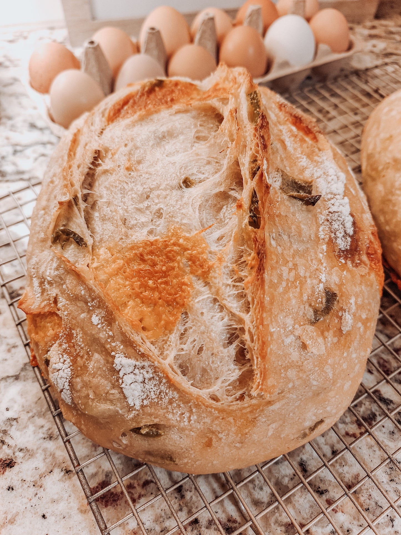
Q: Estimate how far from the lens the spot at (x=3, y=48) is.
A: 52.4 centimetres
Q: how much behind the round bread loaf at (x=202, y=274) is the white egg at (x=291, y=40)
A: 16.6 centimetres
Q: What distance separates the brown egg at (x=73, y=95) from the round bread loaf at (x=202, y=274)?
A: 20.5 centimetres
